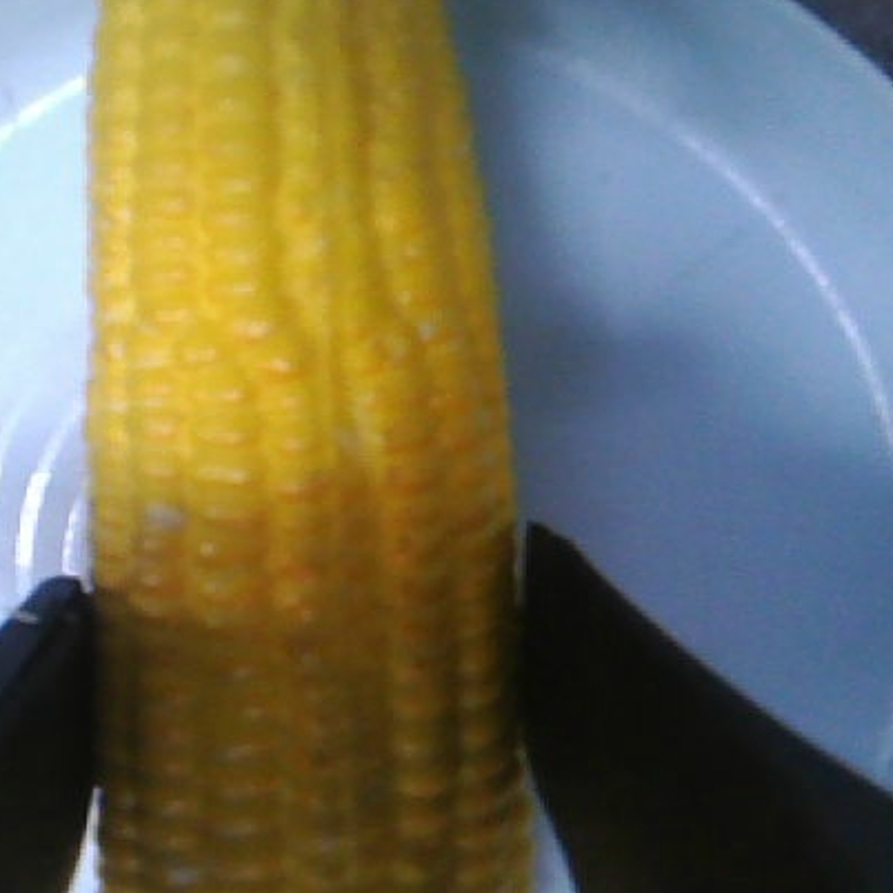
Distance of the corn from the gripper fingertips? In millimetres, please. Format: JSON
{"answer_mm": 27}
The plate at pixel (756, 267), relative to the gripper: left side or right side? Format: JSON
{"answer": "right"}
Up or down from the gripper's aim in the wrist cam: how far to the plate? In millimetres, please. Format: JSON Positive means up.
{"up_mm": 34}
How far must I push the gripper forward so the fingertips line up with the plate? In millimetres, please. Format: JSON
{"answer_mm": 30}
